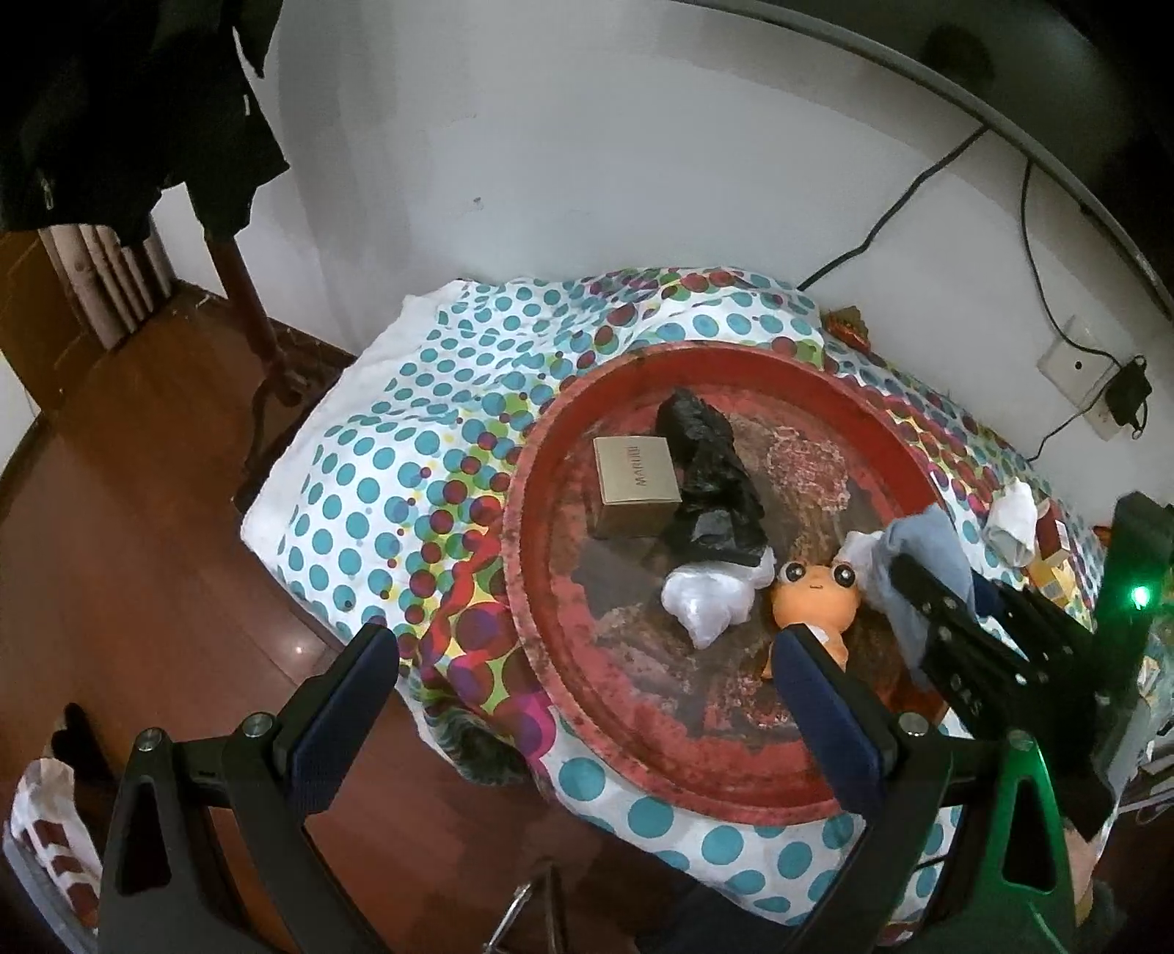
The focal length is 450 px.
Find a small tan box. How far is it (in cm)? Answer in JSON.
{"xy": [637, 501], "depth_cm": 23.9}
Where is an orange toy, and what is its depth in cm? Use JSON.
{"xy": [821, 597], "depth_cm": 22.0}
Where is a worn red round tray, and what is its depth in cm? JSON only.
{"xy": [687, 723], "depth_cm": 22.1}
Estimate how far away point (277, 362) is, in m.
0.81
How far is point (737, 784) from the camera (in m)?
0.20
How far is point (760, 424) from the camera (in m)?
0.34
